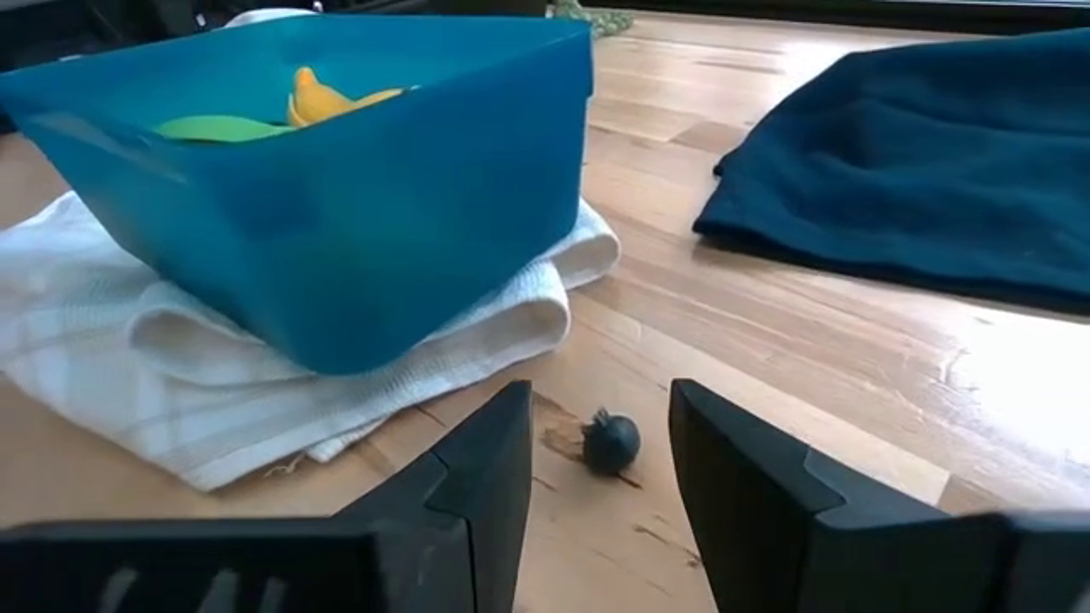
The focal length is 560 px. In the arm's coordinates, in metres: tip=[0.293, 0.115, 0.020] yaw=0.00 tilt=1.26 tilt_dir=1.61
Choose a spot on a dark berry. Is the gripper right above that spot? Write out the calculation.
Dark berry: at (610, 433)
Going straight down, the gripper lands at: (620, 514)
Offset right in the picture ≈ -0.001 m
Offset up in the picture ≈ 0.017 m
Picture right, in the arm's axes = (cos(yaw), sin(yaw)) = (cos(0.00), sin(0.00)) = (1.000, 0.000)
Picture up, in the arm's axes = (-sin(yaw), cos(yaw)) = (0.000, 1.000)
Move = offset right × picture right + offset up × picture up = -0.001 × (1.000, 0.000) + 0.017 × (0.000, 1.000) = (-0.001, 0.017) m
Target = tip + move = (0.293, 0.115) + (-0.001, 0.017) = (0.292, 0.132) m
Distance to move = √((-0.001)² + 0.017²) = 0.017 m
Lined up (within 0.02 m)? 0.017 < 0.02, so yes
